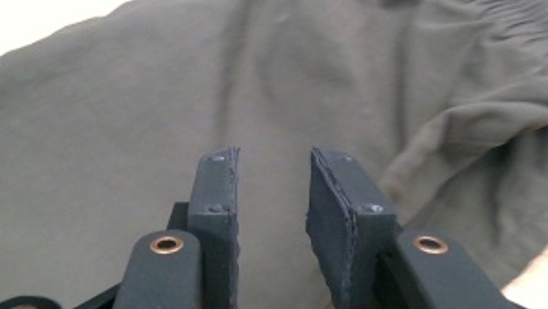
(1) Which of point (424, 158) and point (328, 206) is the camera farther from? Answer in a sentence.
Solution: In this photo, of point (424, 158) and point (328, 206), the more distant one is point (424, 158).
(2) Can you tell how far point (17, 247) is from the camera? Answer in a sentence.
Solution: Point (17, 247) is at a depth of 16.9 cm.
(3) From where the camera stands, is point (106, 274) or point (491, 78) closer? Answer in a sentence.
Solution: From the camera's viewpoint, the closer of point (106, 274) and point (491, 78) is point (106, 274).
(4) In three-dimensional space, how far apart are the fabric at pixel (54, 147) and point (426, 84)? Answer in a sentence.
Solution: distance from the fabric at pixel (54, 147) to point (426, 84) is roughly 18.5 cm
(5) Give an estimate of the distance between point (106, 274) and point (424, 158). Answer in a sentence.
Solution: distance from point (106, 274) to point (424, 158) is roughly 14.4 cm
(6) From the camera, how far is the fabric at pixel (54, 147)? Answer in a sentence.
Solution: Seen from the camera, the fabric at pixel (54, 147) lies at a depth of 19.1 cm.
